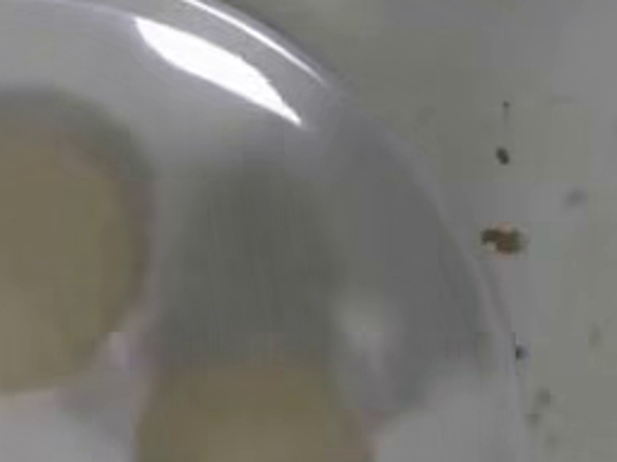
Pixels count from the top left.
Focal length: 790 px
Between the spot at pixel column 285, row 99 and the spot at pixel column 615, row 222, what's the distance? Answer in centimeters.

13.3

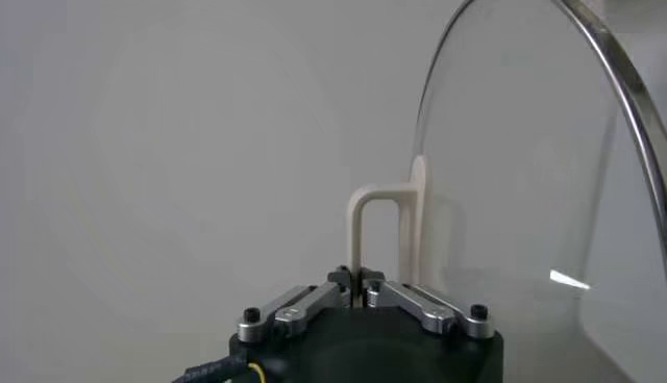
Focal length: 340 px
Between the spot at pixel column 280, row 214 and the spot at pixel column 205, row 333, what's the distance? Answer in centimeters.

28.9

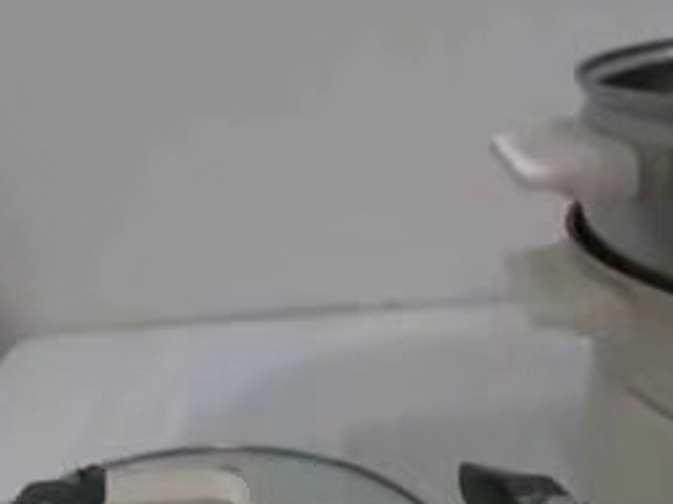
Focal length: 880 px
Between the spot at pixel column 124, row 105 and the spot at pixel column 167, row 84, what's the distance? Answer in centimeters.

3.9

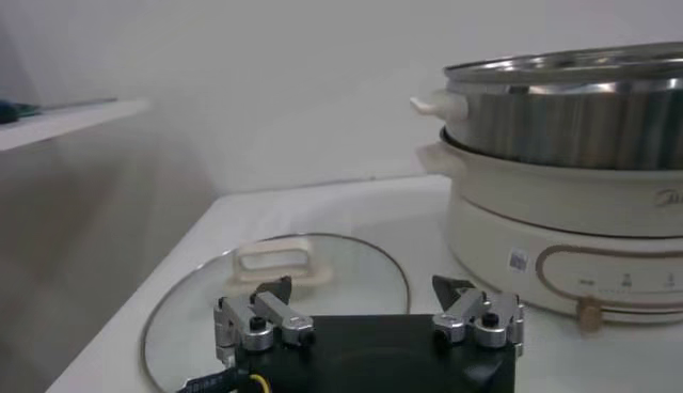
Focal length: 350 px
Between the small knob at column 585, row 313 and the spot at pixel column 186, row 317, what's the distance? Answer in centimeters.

38.1

